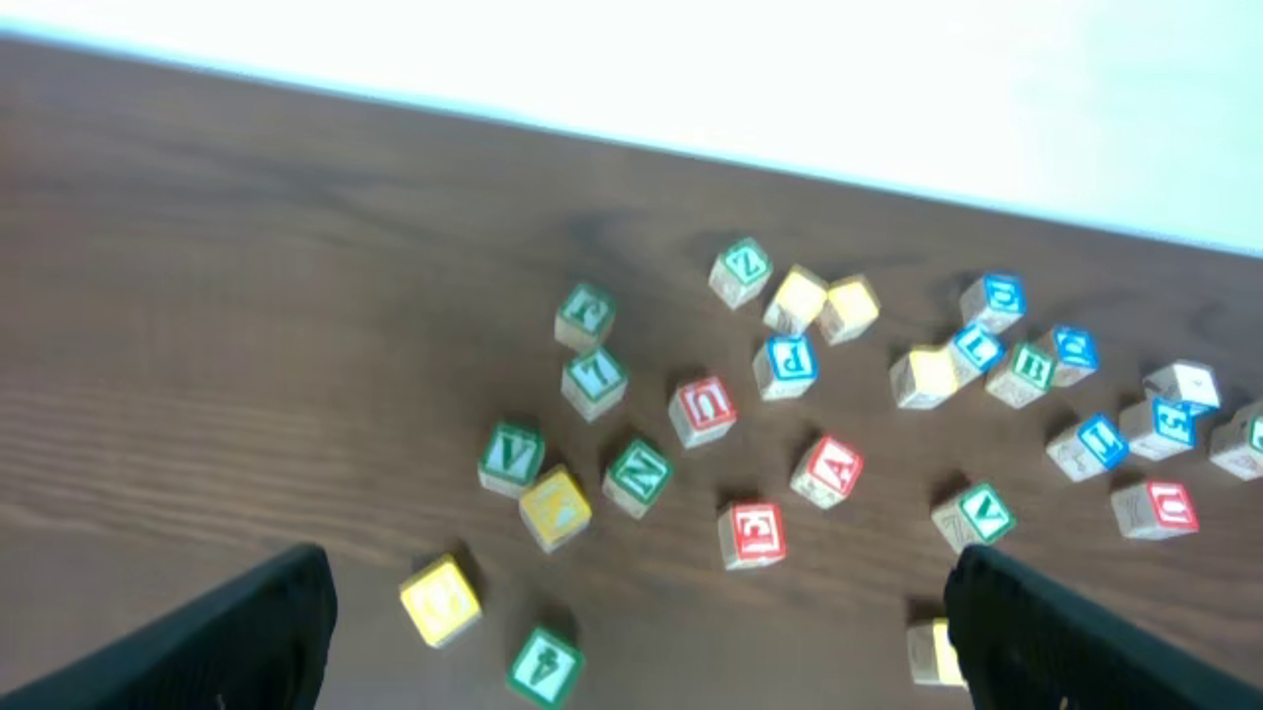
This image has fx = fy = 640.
Input: Edge to edge, how wide is the green block seen at (642, 472) (centimetres)? Round it.
Output: around 3 centimetres
Input: So how far away from us is the green block seen at (642, 472) in this picture (centimetres)? Round it.
Output: around 37 centimetres
